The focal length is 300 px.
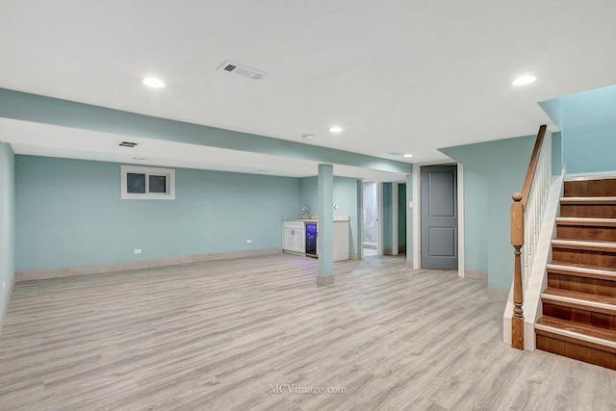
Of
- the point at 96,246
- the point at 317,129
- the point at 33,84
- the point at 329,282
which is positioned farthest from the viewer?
the point at 96,246

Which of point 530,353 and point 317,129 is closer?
point 530,353

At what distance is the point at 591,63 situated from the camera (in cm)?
215

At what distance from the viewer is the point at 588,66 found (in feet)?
7.25

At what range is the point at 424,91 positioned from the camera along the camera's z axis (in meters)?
2.65

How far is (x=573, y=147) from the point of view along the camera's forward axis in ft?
15.5

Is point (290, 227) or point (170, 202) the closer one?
point (170, 202)

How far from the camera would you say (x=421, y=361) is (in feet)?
8.78

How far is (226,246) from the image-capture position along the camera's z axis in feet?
27.5

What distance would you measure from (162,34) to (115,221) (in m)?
6.15

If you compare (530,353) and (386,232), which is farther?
(386,232)

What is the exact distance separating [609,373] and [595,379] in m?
0.20

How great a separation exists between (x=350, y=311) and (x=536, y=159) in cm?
281

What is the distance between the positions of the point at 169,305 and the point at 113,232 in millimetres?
3407

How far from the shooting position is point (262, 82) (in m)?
2.45

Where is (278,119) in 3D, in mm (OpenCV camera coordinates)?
(-338, -987, 3490)

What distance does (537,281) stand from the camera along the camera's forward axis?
10.1 ft

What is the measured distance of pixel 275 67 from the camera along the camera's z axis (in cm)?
221

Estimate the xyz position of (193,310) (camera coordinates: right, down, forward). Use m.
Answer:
(-1.54, 1.42, 4.09)

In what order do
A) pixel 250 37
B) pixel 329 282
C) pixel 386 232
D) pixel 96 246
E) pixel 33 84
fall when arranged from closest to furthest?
pixel 250 37, pixel 33 84, pixel 329 282, pixel 96 246, pixel 386 232

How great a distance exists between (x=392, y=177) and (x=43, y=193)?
7.44 m

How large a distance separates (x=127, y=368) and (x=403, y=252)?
26.4ft

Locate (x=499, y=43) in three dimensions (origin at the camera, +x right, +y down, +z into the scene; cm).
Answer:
(119, -100, 188)
